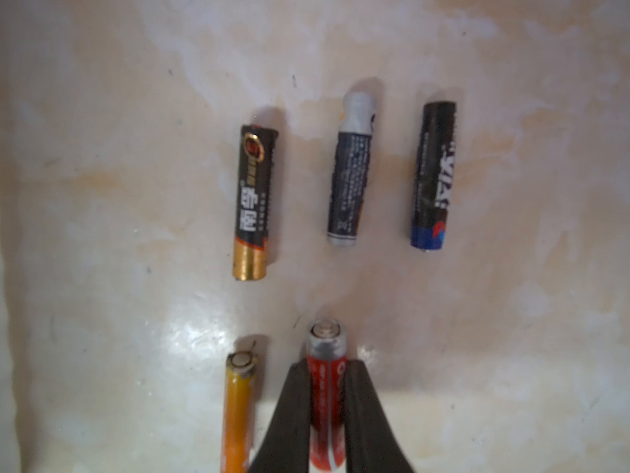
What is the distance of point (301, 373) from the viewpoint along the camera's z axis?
0.090 metres

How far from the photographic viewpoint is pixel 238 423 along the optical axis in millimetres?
95

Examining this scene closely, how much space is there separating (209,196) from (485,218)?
9.6cm

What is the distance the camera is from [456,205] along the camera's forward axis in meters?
0.091

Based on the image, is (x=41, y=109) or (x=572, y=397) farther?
(x=572, y=397)

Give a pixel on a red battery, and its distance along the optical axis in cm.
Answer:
(327, 348), 8.9 cm

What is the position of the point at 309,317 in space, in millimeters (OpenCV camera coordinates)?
(-2, 28, 97)

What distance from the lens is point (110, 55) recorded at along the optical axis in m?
0.078

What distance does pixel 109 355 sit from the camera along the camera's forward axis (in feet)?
0.316

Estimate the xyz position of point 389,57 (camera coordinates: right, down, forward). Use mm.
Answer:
(23, -52, 81)

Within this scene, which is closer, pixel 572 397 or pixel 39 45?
pixel 39 45

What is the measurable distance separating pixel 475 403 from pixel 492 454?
0.027 metres

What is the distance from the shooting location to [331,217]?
8.4 cm

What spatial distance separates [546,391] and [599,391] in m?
0.025

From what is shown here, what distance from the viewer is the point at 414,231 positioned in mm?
87

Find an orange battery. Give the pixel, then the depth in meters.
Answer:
[236,414], 0.094 meters

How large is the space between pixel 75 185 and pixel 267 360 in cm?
8.2

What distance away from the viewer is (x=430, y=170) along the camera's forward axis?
0.081 meters
